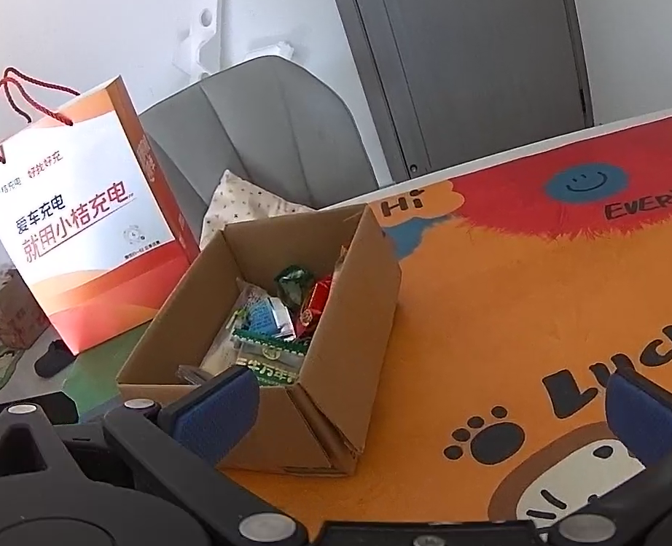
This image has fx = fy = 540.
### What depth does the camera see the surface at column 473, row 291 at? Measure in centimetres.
approximately 47.2 cm

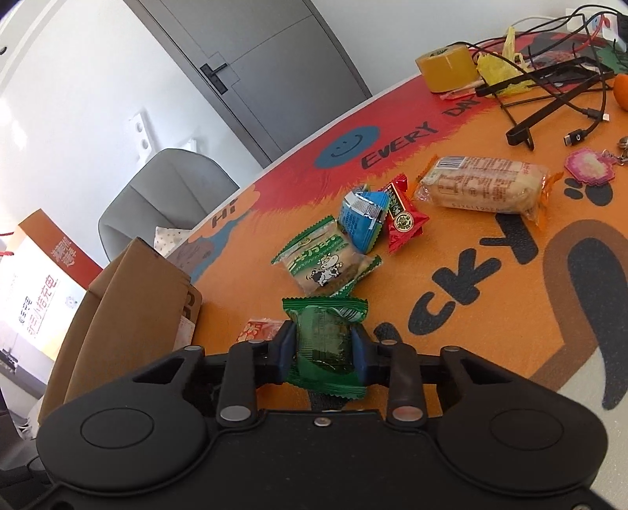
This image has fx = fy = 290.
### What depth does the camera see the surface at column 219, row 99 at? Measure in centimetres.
approximately 151.6 cm

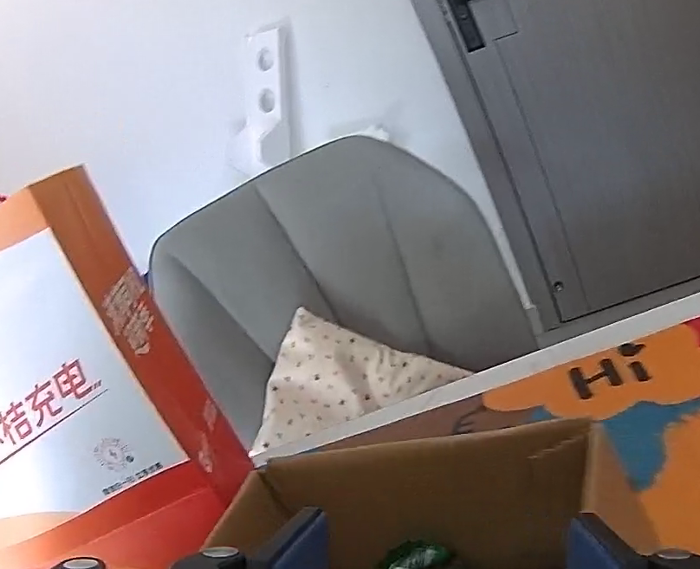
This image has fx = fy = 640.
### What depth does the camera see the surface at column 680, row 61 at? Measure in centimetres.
approximately 159.1 cm

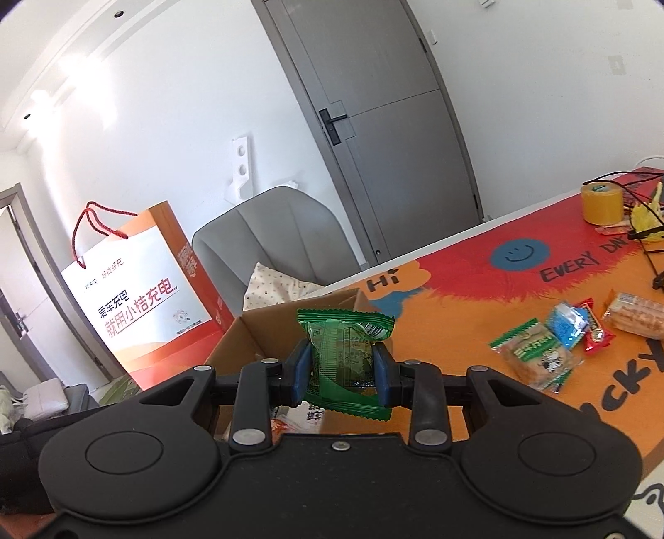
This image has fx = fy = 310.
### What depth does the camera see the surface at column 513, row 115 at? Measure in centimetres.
approximately 105.9 cm

